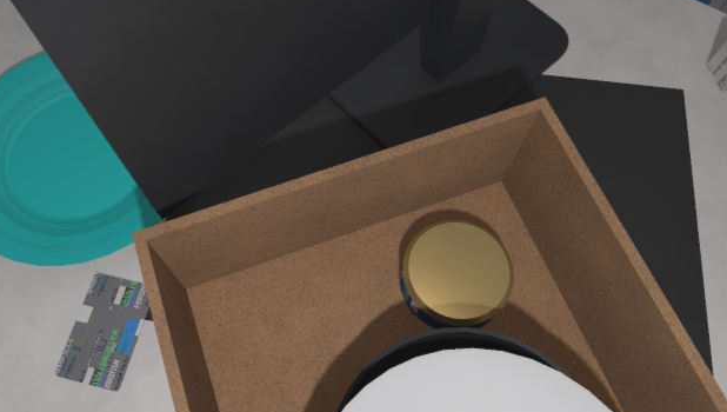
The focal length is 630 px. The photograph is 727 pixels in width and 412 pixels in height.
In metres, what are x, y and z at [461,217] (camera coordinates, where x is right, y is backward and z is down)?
(0.083, -0.541, 0.009)

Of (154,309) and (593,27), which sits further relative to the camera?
(593,27)

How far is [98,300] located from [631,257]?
1.310 ft

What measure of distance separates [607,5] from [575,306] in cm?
32.4

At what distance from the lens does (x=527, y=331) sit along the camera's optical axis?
50.4cm

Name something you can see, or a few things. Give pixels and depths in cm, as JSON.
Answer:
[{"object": "plate", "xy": [41, 174], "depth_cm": 54.1}, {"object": "monitor", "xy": [269, 24], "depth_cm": 37.5}, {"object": "card", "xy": [105, 332], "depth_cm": 49.2}]

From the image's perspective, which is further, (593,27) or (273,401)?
(593,27)

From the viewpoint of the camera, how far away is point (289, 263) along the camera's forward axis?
20.42 inches

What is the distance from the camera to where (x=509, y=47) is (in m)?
0.605

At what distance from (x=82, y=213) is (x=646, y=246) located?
0.479 meters

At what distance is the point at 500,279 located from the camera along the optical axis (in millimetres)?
483

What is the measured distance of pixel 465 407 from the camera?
1.319ft

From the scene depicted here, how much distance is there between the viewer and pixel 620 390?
47.6 centimetres

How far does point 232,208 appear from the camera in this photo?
16.13 inches

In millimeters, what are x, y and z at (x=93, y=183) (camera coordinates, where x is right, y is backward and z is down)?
(-239, -540, -20)

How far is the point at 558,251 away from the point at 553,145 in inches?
3.66

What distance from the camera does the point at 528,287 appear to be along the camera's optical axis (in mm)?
518
